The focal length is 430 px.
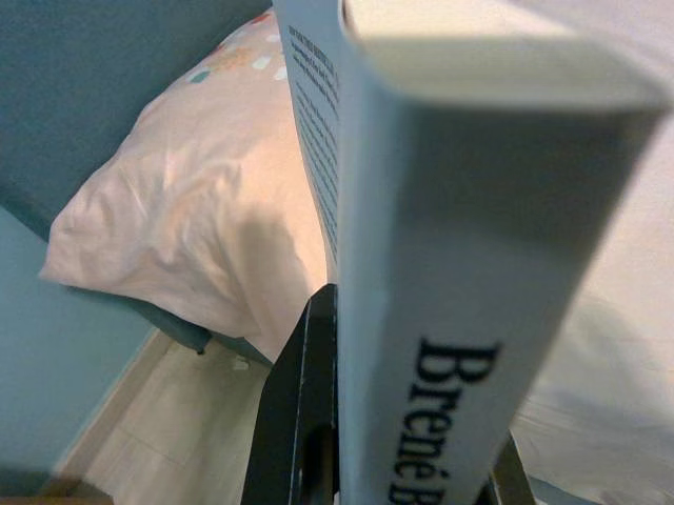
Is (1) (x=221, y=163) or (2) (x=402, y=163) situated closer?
(2) (x=402, y=163)

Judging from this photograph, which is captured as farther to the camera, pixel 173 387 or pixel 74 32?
pixel 173 387

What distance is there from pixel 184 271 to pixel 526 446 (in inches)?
16.17

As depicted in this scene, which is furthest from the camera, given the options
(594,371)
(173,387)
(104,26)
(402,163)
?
(173,387)

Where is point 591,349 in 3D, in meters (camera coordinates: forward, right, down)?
(0.391, 0.232, 0.092)

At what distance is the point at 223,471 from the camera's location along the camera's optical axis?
760 millimetres

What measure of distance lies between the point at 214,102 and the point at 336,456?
0.47 meters

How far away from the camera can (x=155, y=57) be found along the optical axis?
0.51m

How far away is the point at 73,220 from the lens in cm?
47.3

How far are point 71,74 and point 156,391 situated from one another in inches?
24.62

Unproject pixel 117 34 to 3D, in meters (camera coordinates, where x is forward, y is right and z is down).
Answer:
(0.460, -0.241, -0.234)

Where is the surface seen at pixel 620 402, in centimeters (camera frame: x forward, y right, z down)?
(36.4, 24.1, 13.1)

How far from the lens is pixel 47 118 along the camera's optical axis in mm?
429

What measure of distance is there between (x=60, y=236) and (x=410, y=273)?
540 mm

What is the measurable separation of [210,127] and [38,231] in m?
0.25

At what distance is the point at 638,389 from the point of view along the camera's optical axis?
0.36 m

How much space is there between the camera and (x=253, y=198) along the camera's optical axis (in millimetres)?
405

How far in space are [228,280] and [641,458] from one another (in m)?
0.41

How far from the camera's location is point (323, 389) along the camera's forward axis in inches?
2.68

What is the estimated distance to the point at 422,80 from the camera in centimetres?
4.4

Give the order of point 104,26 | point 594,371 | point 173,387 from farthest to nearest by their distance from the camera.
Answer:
point 173,387 > point 104,26 > point 594,371

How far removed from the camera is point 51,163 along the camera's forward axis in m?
0.45

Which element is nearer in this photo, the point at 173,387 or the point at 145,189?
the point at 145,189
